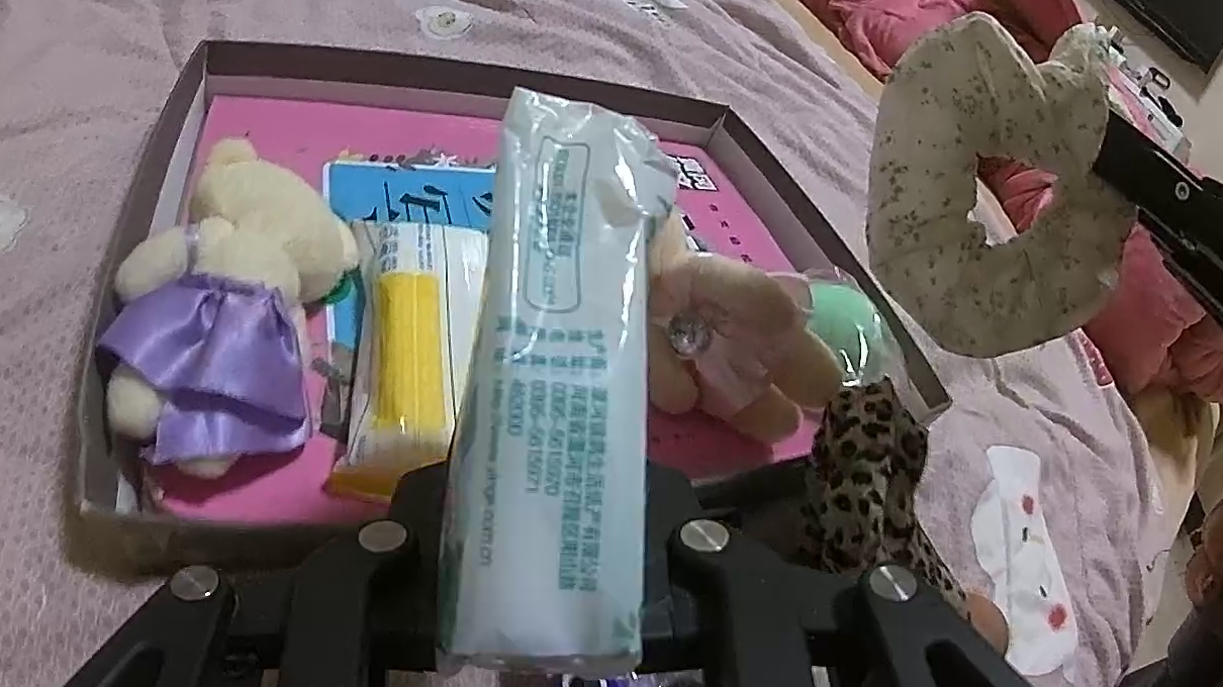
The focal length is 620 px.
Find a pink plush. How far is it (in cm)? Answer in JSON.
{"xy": [731, 350], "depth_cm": 19.3}
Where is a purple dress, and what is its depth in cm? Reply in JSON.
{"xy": [220, 297], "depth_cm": 14.5}
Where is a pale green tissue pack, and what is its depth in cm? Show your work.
Pixel: (559, 390)
Edge pixels: (471, 376), (646, 389)
Size in the image = sqrt((646 - 471)^2 + (389 - 376)^2) = 175 px
Real size: about 2.0 cm
Distance from the camera = focal length * real size / size in the image = 620 * 2.0 / 175 = 7.1 cm
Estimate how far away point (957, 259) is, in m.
0.15
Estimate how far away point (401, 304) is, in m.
0.18
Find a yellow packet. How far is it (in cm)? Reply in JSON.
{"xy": [407, 360], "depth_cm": 17.1}
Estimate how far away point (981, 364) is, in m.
0.32
